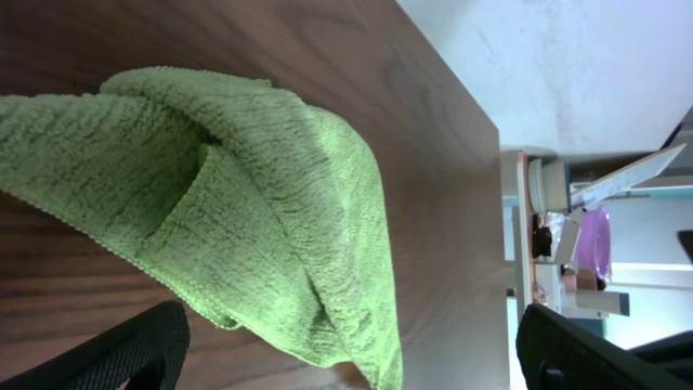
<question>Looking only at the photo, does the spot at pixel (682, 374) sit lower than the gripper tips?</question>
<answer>yes</answer>
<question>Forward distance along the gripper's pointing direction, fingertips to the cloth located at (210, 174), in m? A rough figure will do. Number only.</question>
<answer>0.05</answer>
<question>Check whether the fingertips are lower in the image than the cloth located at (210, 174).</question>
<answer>yes</answer>
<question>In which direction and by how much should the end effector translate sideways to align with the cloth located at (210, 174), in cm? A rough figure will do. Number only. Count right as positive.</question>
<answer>-5</answer>
